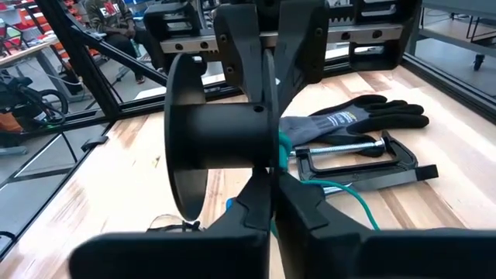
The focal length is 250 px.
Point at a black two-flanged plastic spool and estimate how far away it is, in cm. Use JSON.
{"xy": [219, 134], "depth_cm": 9.6}
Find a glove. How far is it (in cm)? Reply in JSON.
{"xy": [335, 126], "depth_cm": 40.6}
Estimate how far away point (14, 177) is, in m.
2.206
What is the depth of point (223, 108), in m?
0.104
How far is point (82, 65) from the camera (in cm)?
58.8
